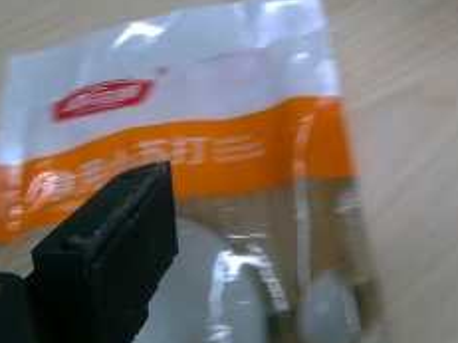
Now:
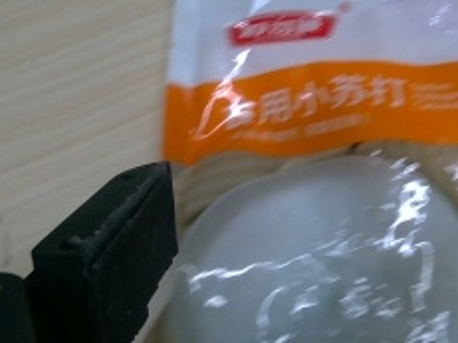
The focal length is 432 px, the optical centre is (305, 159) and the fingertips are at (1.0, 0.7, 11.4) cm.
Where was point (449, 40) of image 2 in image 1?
[250, 92]
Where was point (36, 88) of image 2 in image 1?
out of view
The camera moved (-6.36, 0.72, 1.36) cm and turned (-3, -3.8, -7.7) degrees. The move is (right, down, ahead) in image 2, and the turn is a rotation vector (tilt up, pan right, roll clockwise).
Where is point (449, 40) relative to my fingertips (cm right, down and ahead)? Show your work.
Same point in image 1: (250, 92)
Lens distortion: small
Corrected for the turn = (250, 92) rotated by (3, 3.8, 7.7) degrees = (289, 64)
Disparity in x = 289 - 449 = -160 px
Pixels from centre = 289 - 305 = -16 px
Depth = (focal length · move right - pixels from centre · move ahead) / disparity = (432 · (-6.36) - (-16) · 1.36) / (-160) = (-2747.52 - (-21.76)) / (-160) = -2725.76 / (-160) = 17.0 cm
Right of the camera = (x - centre x) · depth / focal length = (449 - 305) · 17.0 / 432 = 5.7 cm
Down from the camera = (y - centre y) · depth / focal length = (40 - 159) · 17.0 / 432 = -4.7 cm
From the fingertips = (right, down, depth) - fingertips = (5.7, -4.7, 17.0) - (1.0, 0.7, 11.4) = (4.7, -5.4, 5.6) cm
Would the fingertips close on that exact spot? no
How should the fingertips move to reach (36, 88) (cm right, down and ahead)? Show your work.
Same point in image 1: out of view, so can't triangulate
Estimated depth ≈ 18.8 cm
Right of the camera = (x - centre x) · depth / focal length = (36 - 305) · 18.8 / 432 = -11.7 cm
Down from the camera = (y - centre y) · depth / focal length = (88 - 159) · 18.8 / 432 = -3.1 cm
From the fingertips = (right, down, depth) - fingertips = (-11.7, -3.1, 18.8) - (1.0, 0.7, 11.4) = (-12.7, -3.8, 7.4) cm
Would the fingertips close on that exact spot? no
